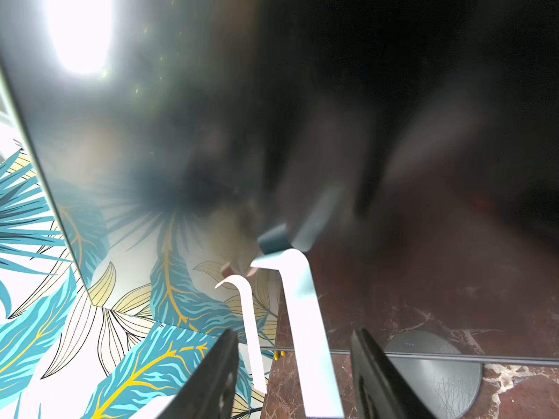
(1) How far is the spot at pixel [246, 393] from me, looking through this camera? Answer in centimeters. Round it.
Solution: 80 cm
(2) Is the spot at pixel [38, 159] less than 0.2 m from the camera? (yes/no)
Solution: Yes
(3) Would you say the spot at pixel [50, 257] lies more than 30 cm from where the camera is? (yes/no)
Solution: Yes
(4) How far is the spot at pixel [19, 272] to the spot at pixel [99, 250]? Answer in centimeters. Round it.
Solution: 72 cm
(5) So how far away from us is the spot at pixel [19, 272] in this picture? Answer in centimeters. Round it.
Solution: 63 cm
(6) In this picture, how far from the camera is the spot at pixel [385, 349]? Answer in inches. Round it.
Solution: 10 in
